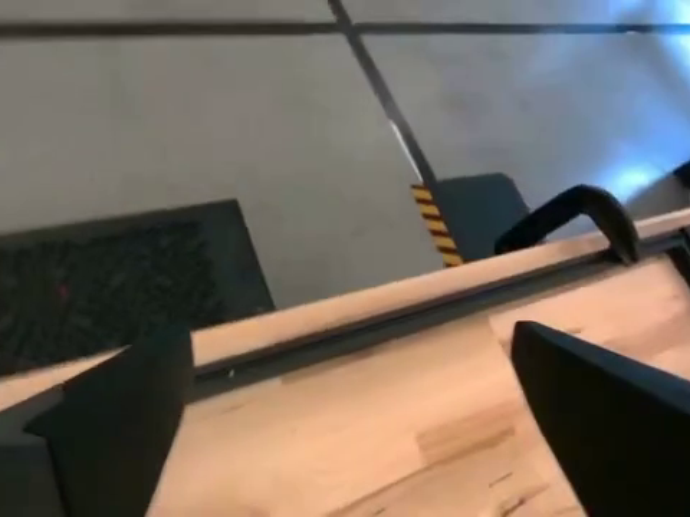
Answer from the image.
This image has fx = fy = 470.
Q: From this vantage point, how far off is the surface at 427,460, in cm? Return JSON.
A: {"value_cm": 33.6}
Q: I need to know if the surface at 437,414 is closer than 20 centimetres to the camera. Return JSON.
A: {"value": false}
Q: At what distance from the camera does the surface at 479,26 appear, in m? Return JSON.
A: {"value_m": 2.109}
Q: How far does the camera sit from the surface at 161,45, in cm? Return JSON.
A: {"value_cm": 139.1}
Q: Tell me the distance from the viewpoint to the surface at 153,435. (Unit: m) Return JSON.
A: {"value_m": 0.083}
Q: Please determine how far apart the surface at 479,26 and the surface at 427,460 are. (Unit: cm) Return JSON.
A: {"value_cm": 219.0}
